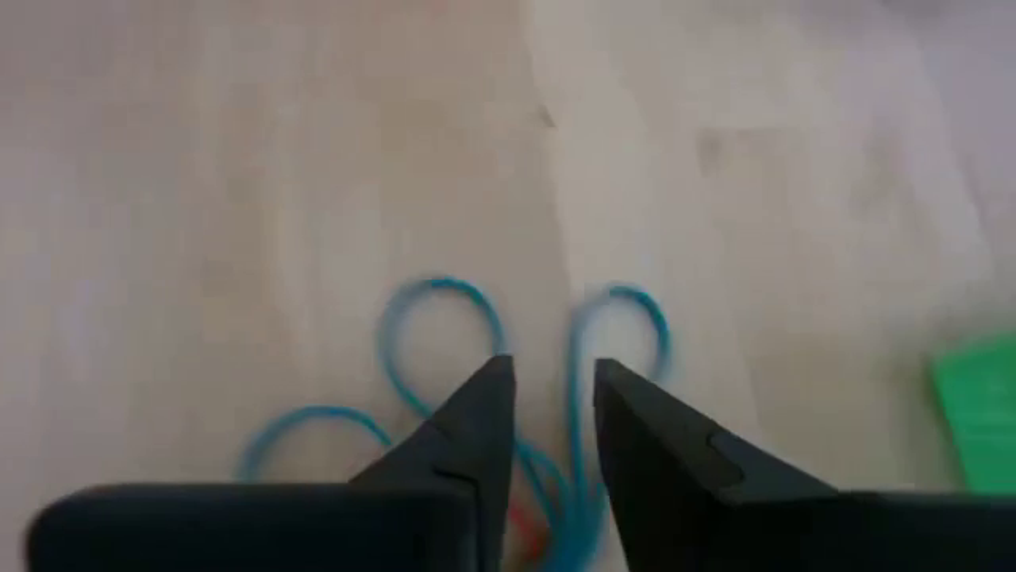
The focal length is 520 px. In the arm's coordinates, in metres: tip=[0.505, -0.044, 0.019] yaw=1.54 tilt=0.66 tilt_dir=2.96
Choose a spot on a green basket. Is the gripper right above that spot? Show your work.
Green basket: pixel (975, 371)
Going straight down, the gripper lands at: (542, 386)
Offset right in the image ≈ 0.113 m
Offset up in the image ≈ 0.003 m
Image right, in the arm's axes = (cos(yaw), sin(yaw)) = (cos(1.54), sin(1.54)) = (0.031, 1.000)
Image up, in the arm's axes = (-sin(yaw), cos(yaw)) = (-1.000, 0.031)
Move = offset right * image right + offset up * image up = 0.113 * (0.031, 1.000) + 0.003 * (-1.000, 0.031) = (0.001, 0.113) m
New position = tip + move = (0.505, -0.044) + (0.001, 0.113) = (0.506, 0.069) m
Length of the move = sqrt(0.001^2 + 0.113^2) = 0.113 m
Lined up (within 0.02 m)? 0.113 >= 0.02, so no
